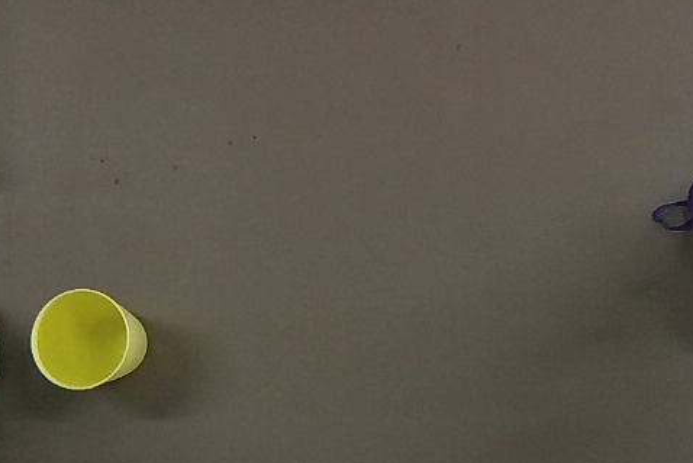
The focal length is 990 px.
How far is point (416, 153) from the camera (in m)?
0.864
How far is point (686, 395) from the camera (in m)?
0.844
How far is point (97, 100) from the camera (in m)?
0.868
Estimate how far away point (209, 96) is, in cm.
86.9
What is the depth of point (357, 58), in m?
0.874
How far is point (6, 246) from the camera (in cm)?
84.7
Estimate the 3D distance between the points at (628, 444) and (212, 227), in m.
0.404
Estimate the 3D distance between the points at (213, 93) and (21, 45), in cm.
17.4
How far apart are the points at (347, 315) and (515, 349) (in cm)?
14.7
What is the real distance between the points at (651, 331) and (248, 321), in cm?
34.7
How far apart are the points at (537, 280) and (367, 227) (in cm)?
15.4
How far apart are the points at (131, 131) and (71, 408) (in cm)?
24.5
